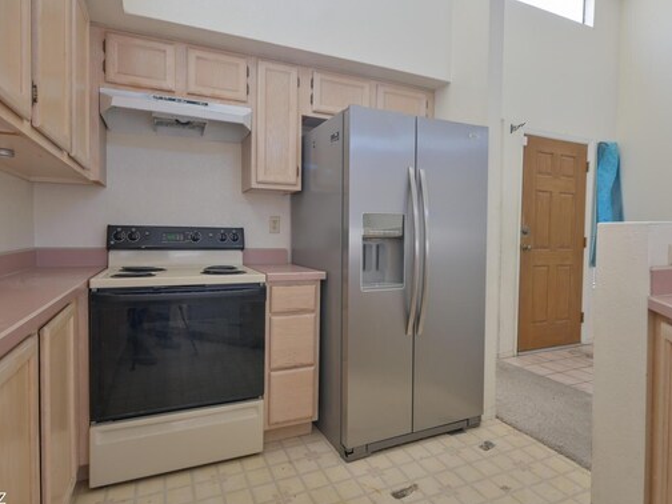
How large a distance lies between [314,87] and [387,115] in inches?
26.5

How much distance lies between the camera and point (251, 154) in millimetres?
2223

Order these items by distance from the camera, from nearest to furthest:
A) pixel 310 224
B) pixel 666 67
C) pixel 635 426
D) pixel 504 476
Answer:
pixel 635 426 < pixel 504 476 < pixel 310 224 < pixel 666 67

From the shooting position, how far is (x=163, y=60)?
2.01 m

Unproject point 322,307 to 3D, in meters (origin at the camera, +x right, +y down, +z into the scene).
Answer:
(-0.09, 0.31, 2.17)

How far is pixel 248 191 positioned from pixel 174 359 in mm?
1127

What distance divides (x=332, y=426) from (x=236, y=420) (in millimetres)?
524

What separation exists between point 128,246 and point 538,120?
3.70 meters

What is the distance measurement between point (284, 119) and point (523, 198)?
2481mm

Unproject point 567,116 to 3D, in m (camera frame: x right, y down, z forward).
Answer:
(2.29, -1.35, 3.87)

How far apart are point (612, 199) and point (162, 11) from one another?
4431 mm

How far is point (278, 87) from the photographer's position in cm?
227

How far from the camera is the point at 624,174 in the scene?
13.5ft

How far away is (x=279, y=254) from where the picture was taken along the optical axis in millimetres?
2600

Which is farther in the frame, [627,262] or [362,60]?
[362,60]

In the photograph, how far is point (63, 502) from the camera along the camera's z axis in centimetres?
131

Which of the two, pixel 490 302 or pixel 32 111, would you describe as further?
pixel 490 302

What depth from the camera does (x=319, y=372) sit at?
219cm

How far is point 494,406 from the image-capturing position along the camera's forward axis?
251cm

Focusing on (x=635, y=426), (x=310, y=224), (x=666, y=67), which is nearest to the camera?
(x=635, y=426)

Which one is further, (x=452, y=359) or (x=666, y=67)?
(x=666, y=67)

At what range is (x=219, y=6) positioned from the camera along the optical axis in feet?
6.62

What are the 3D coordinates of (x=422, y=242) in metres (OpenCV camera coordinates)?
(0.45, -0.06, 2.03)
